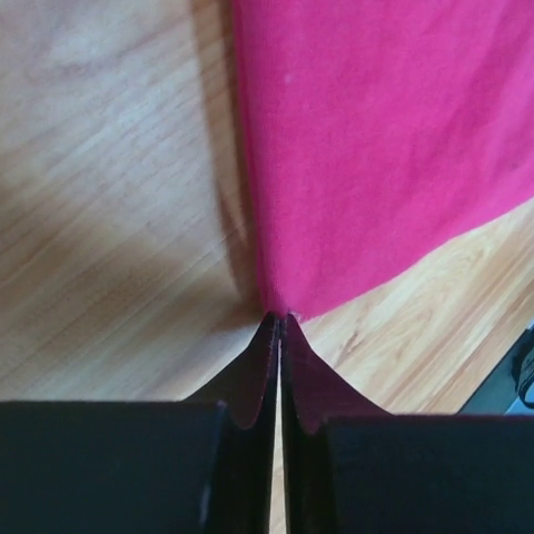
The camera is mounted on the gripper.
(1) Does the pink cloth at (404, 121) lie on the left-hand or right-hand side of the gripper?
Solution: right
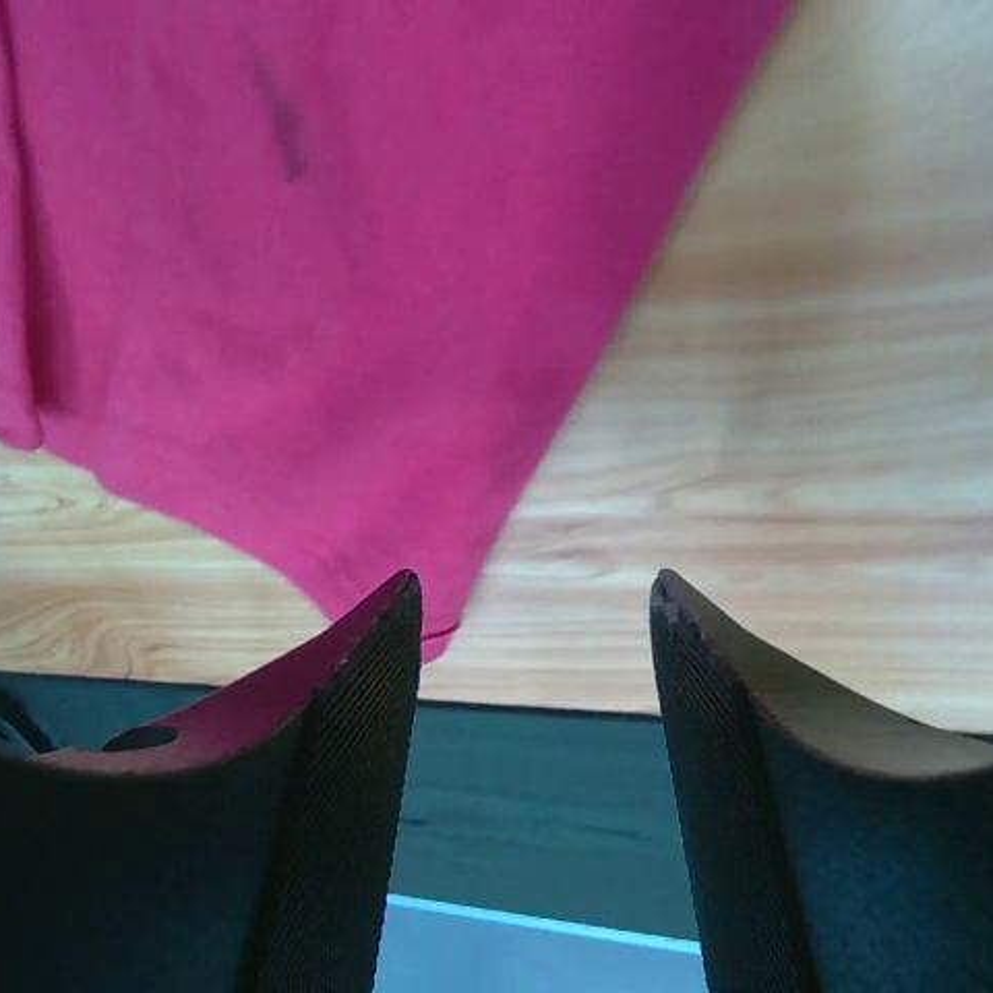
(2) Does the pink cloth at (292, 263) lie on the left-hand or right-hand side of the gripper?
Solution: left
